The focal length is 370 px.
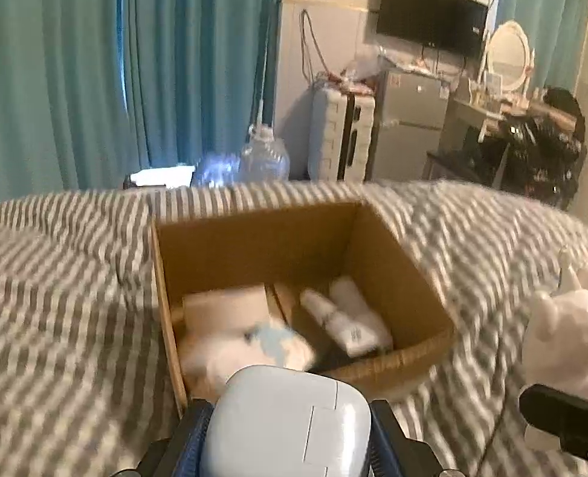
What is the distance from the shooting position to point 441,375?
0.331m

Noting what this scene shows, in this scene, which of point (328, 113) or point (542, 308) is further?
point (328, 113)

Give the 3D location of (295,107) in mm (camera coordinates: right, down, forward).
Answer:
(8, -825, 2231)

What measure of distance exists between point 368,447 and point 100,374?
26.2 centimetres

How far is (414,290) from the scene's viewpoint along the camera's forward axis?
31.8 cm

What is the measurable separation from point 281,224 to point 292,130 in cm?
203.3

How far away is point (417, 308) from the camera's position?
313 mm

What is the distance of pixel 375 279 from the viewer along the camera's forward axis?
370 millimetres

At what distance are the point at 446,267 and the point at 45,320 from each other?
1.490 ft

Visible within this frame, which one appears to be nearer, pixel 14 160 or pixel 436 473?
pixel 436 473

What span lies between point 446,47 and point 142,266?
2470 mm

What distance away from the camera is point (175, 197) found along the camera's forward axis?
603mm

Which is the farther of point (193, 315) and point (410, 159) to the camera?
point (410, 159)

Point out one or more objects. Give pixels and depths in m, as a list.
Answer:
- figurine [571, 342]: 0.135 m
- pale blue rounded earbud case [287, 448]: 0.088 m
- open cardboard box [417, 288]: 0.314 m

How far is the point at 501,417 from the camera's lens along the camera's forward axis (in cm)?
26.6

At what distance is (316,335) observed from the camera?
36.2 centimetres

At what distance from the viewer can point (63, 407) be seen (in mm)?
215

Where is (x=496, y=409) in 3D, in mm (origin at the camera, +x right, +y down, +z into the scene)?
(186, 146, 274)
